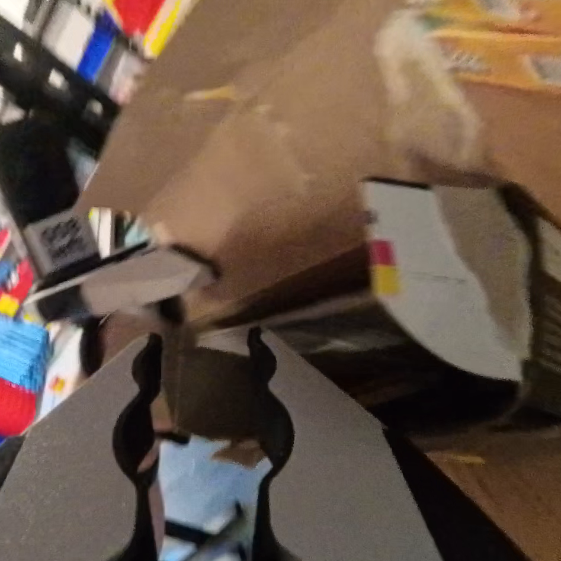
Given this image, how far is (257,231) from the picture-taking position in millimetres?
142

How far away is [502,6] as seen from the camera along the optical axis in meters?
0.298

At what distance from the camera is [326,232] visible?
129mm

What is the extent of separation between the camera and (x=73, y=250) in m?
0.280

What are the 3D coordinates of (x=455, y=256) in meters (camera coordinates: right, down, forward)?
(0.032, -0.003, 0.100)

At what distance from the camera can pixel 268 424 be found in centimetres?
10.1

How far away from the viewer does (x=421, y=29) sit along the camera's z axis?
0.100m

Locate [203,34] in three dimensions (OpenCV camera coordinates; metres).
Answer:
(-0.016, -0.046, 0.104)

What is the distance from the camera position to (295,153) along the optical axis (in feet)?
0.402

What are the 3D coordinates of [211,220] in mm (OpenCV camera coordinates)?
(-22, -17, 151)

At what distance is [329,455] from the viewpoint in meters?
0.086

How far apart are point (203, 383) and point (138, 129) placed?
0.283 ft

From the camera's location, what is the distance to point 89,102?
0.368 meters
